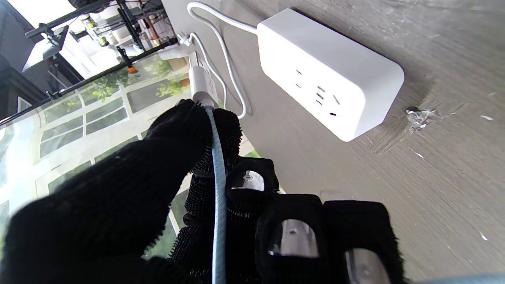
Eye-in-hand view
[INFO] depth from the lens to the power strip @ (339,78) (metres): 0.124
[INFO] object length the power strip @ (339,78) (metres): 0.115
